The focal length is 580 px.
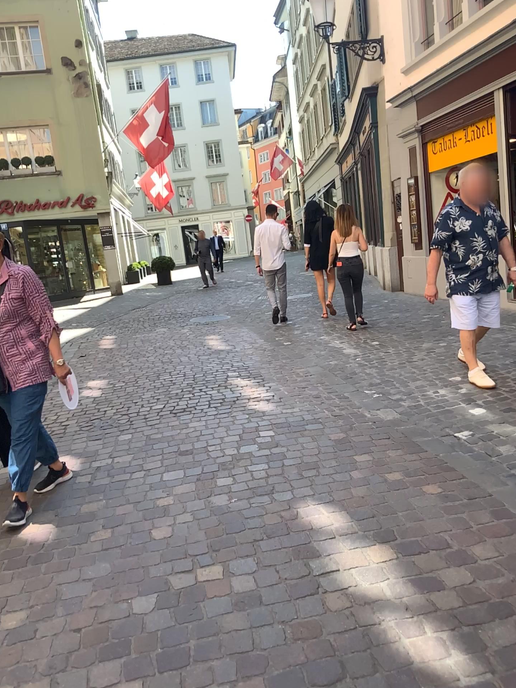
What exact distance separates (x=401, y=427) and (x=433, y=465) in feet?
2.13

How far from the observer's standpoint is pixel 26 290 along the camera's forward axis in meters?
2.99

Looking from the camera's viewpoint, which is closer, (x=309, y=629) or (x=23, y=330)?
(x=309, y=629)

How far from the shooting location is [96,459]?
12.1ft

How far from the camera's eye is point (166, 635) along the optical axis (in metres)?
1.95

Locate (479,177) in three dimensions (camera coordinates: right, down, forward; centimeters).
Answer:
(165, -124, 428)

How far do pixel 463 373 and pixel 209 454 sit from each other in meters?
2.46

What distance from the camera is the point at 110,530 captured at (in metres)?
2.74

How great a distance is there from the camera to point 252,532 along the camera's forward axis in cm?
256

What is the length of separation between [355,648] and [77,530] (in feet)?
5.01

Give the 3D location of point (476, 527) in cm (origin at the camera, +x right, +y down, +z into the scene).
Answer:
(93, 78, 243)

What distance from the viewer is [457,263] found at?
14.2ft

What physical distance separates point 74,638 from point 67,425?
2.78 m

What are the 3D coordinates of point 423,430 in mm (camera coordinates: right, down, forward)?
(1051, 551, 3667)

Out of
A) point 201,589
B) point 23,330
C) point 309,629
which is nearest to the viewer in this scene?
point 309,629

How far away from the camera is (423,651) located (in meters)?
1.77

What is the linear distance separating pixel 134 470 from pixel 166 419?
0.94 m

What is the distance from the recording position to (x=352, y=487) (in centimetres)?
293

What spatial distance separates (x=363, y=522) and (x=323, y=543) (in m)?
0.25

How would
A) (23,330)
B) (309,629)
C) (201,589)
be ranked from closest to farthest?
(309,629) → (201,589) → (23,330)

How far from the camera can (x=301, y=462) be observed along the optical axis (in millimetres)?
3299
